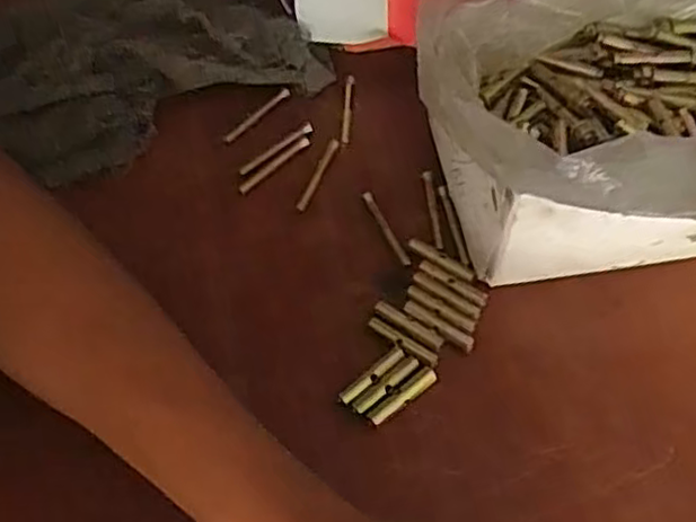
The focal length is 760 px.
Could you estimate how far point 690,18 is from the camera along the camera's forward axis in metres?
0.424

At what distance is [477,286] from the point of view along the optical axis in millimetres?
361

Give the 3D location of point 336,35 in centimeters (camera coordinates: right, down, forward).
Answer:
(-0.6, -12.2, 42.0)

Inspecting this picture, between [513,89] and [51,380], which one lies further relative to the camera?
[513,89]

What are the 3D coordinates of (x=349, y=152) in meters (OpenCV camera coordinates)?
(0.001, -0.058, 0.415)

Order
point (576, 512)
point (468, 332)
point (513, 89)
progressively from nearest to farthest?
point (576, 512) → point (468, 332) → point (513, 89)

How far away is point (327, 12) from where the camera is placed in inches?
16.16

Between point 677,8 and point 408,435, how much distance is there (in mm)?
276

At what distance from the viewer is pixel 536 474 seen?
0.320 meters

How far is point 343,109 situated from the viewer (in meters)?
0.429

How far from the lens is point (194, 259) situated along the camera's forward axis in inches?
15.26

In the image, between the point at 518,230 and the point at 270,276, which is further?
the point at 270,276

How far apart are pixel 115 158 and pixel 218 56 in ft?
0.257

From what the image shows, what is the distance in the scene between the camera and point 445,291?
359 mm

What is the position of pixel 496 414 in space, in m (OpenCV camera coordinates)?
(0.067, 0.069, 0.335)

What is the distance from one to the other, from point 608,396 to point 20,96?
33.7cm

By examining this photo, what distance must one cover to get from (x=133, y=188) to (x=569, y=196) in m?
0.227

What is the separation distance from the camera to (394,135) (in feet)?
1.373

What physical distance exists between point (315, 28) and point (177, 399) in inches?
8.79

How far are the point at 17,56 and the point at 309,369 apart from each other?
9.58 inches

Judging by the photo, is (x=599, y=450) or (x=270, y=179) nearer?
(x=599, y=450)

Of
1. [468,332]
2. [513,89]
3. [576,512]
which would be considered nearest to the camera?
[576,512]

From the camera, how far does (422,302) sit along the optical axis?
0.357 metres
